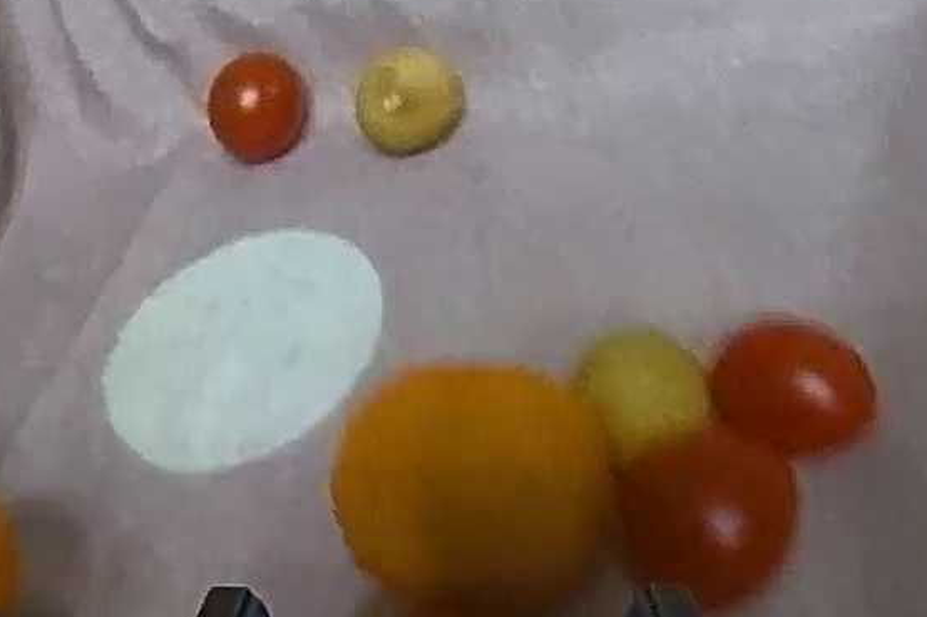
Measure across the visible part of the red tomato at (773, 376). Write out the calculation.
Physical span ~ 3.0 cm
Edges: (719, 349), (871, 425)
Span in the image = sqrt((871 - 719)**2 + (425 - 349)**2) = 170 px
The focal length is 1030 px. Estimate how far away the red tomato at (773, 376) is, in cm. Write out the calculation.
Distance from the camera = focal length * physical span / span in the image = 1030 * 3.0 / 170 = 18.2 cm
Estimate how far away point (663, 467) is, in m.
0.161
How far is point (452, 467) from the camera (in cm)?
15.2
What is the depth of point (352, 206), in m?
0.256
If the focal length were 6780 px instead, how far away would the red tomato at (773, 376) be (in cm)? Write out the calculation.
Distance from the camera = focal length * physical span / span in the image = 6780 * 3.0 / 170 = 119.6 cm
